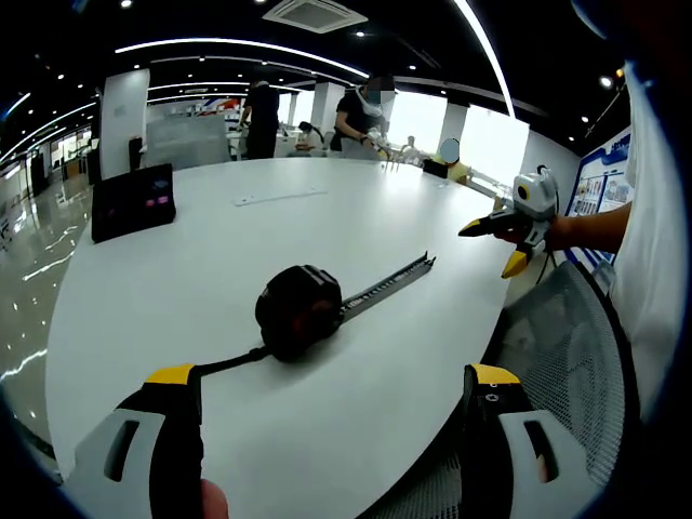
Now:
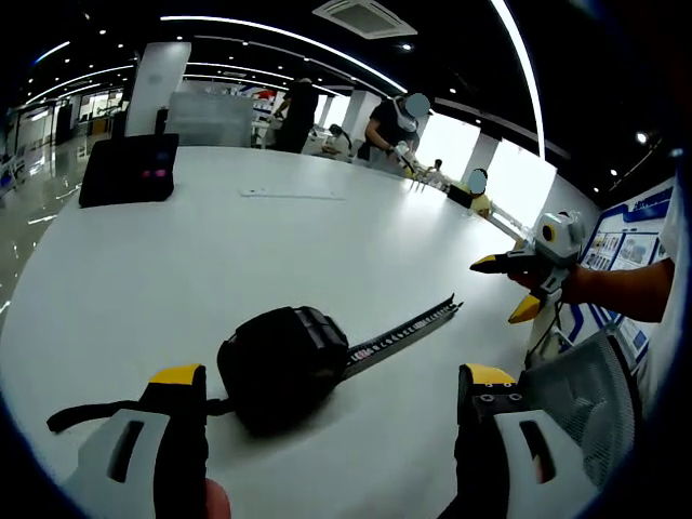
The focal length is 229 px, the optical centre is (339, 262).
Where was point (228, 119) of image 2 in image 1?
[202, 136]
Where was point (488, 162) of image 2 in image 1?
[460, 130]
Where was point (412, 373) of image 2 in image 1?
[398, 314]
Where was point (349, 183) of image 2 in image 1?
[327, 176]
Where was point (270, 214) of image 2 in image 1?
[264, 216]
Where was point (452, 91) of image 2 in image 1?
[412, 68]
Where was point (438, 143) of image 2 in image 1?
[408, 120]
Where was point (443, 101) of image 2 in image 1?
[406, 78]
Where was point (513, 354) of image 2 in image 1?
[491, 295]
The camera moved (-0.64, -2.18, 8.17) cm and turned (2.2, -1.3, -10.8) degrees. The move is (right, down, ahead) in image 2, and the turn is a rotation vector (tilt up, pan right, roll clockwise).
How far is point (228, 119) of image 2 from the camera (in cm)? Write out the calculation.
In image 1: (202, 136)
Lens distortion: too large to triangulate
Depth: about 83.7 cm
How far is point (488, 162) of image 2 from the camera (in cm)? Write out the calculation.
In image 1: (460, 130)
Lens distortion: too large to triangulate
Depth: about 412.3 cm
